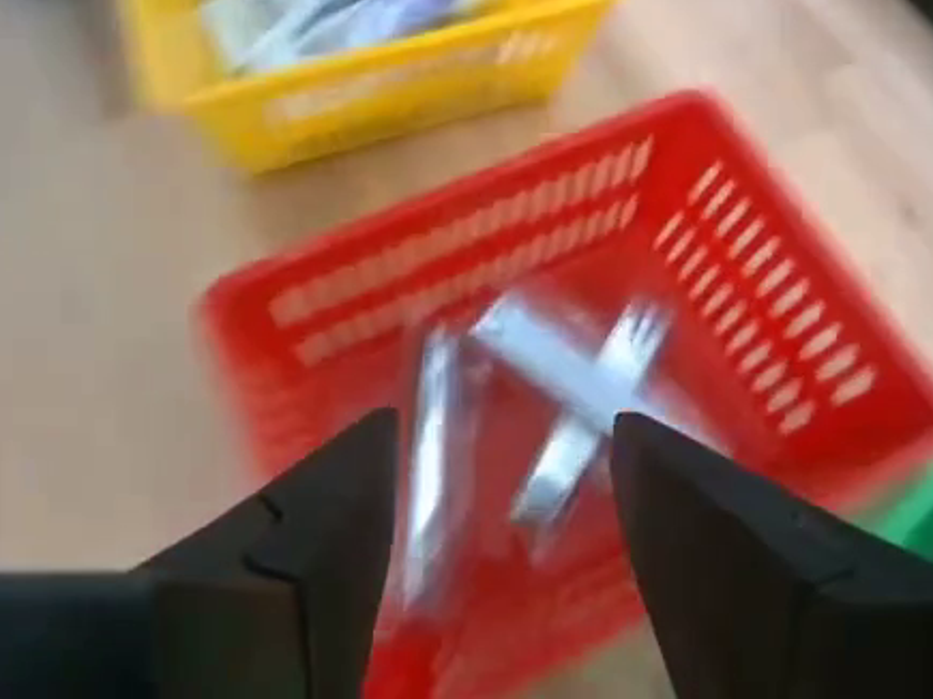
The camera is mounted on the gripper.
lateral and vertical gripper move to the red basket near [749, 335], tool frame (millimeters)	79 right; 22 down
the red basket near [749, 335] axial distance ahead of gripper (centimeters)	10
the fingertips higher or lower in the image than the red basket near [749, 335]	lower
